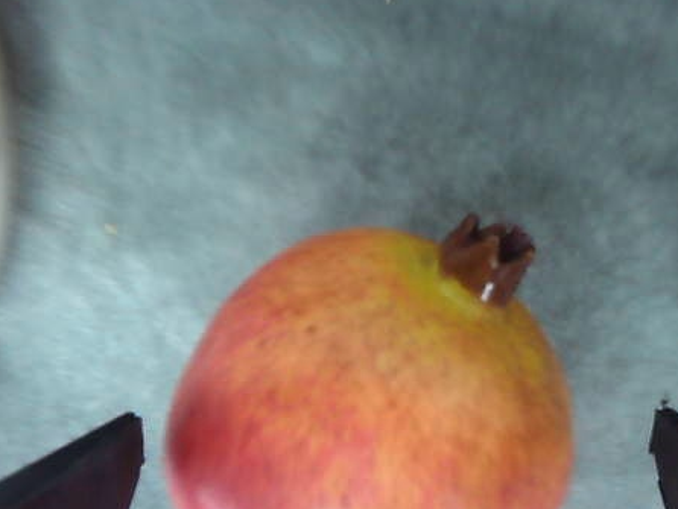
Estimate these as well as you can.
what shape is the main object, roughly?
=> round, roughly spherical
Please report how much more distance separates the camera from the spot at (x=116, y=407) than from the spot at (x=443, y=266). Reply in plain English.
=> The spot at (x=116, y=407) sits deeper in the scene than the spot at (x=443, y=266), by 0.106 meters.
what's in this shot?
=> A red and yellow pomegranate with a brown crown sits on a mottled grey-blue surface, with dark gripper tips at the lower left and right edges.
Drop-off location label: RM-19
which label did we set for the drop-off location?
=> The drop-off location label is RM-19.
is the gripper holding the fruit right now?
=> No, the gripper tips aren't touching it.
